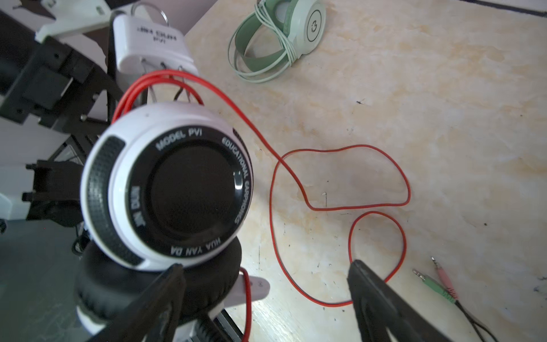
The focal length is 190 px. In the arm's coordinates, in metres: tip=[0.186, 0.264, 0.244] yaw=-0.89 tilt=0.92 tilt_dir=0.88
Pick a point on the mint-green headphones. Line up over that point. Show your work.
Mint-green headphones: at (299, 31)
Going straight down, the gripper lands at: (301, 260)
Gap right in the picture ≈ 0.037 m
Gap up in the picture ≈ 0.374 m
Picture right, in the arm's axes = (cos(yaw), sin(yaw)) = (cos(-0.89), sin(-0.89)) = (0.629, -0.777)
Picture up, in the arm's axes = (-sin(yaw), cos(yaw)) = (0.777, 0.629)
Move = gap right * picture right + gap up * picture up = 0.037 * (0.629, -0.777) + 0.374 * (0.777, 0.629) = (0.314, 0.206) m
New position = tip + move = (0.186, 0.264) + (0.314, 0.206) = (0.500, 0.470) m
Distance to move = sqrt(0.314^2 + 0.206^2) = 0.376 m
Lined up before the move (within 0.02 m)? 0.376 >= 0.02, so no
